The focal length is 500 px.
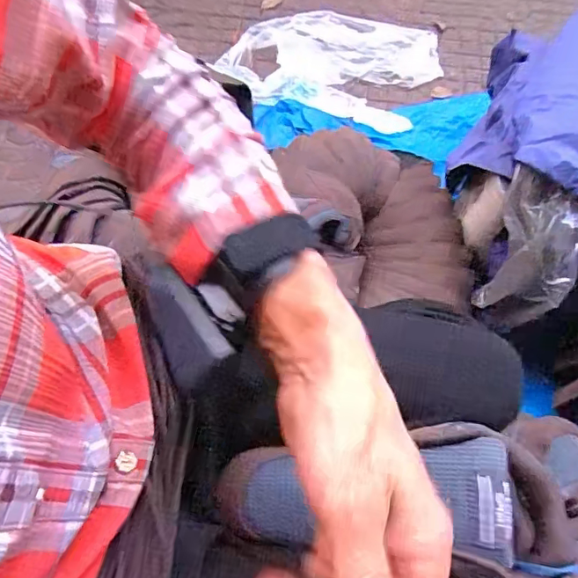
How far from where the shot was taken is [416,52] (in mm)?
1088

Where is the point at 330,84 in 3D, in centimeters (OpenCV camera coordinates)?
(8.9, -44.7, 106.8)

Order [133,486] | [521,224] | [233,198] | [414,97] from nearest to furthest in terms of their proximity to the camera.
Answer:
[233,198] < [133,486] < [521,224] < [414,97]

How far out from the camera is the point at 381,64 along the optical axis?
3.492 feet

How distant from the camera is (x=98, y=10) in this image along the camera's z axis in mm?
230

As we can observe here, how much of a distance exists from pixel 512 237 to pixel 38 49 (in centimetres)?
58.0

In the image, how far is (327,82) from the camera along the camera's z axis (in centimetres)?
106.3

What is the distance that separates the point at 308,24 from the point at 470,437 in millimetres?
988

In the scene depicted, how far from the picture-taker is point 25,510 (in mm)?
211

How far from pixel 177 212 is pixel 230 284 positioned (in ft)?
0.150

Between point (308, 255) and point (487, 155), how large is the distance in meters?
0.567

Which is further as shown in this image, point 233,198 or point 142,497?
point 142,497

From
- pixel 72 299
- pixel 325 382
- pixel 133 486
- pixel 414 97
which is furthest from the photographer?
pixel 414 97

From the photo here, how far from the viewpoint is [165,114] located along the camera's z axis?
25.2 cm

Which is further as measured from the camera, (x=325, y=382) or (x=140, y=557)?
(x=140, y=557)

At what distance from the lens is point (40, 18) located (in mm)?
200

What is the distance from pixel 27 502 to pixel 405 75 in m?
1.084

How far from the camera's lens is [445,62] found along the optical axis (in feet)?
3.628

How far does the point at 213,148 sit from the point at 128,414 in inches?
7.45

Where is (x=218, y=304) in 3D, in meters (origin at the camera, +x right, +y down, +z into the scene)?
(-0.035, 0.007, 0.250)

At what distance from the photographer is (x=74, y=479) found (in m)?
0.270

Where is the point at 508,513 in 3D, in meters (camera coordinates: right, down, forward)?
(0.141, 0.143, 0.329)

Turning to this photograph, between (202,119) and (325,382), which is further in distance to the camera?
(202,119)
